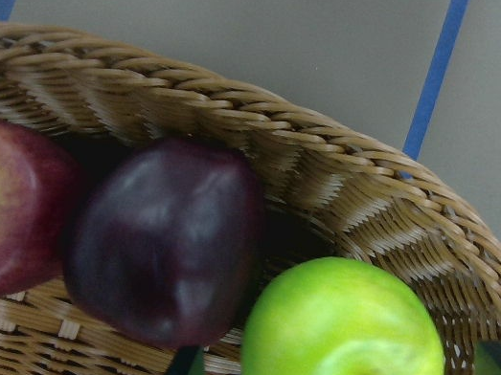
Relative to the hand, does the wicker basket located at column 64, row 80 fall on the left or right? Tell me briefly.
Confirmed: left.
to get to the dark maroon apple located at column 160, row 262, which way does the gripper go and how far on each axis
Measure in millimeters. Reply in plain English.
64 millimetres to the left, 33 millimetres up and 4 millimetres forward from the fingertips.
Along the hand's up/down axis, how far is the wicker basket from the gripper's pointing line, in millimeters? Answer in a sentence.
Move 102 millimetres up.
From the jaws, how far left or right is the lime green apple located at column 343, row 345, in millimeters? Answer in a sentence.
I'd say 3 millimetres to the right.
Given the gripper's current pointing direction, how far ahead of the fingertips is the wicker basket, in millimeters? Tell me briefly.
Still 30 millimetres.
